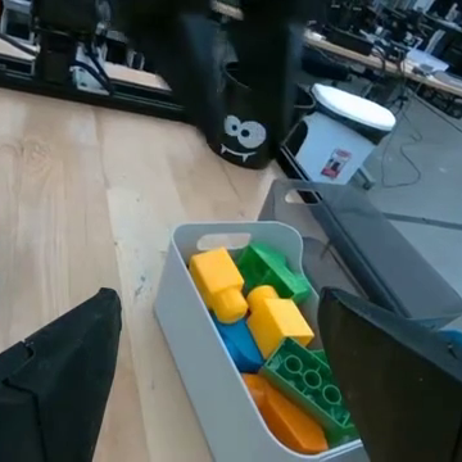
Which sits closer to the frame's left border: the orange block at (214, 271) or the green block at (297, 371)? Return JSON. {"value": "the orange block"}
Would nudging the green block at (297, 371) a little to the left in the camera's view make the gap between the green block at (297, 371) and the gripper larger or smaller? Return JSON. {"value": "smaller"}
